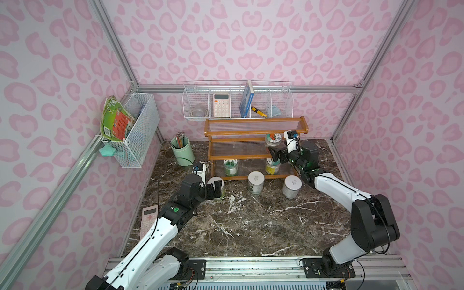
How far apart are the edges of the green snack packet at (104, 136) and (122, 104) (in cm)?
17.4
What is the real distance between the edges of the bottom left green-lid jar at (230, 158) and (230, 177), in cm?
10.6
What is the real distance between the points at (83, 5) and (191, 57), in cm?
40.6
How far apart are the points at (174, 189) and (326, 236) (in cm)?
80.0
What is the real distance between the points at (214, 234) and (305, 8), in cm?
104.5
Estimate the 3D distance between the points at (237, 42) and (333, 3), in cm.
41.4
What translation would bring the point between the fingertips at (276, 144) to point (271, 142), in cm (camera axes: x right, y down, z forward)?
-2.1, -1.0, 1.5
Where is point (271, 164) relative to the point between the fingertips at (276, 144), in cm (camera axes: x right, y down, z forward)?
-0.6, 10.2, 9.6
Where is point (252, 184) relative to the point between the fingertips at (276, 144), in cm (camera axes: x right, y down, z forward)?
-11.7, 19.8, 3.4
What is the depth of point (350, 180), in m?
1.067
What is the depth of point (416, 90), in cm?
71.1
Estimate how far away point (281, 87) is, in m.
0.959
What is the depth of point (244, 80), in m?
0.949
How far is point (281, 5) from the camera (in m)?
0.727
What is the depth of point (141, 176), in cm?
104.7
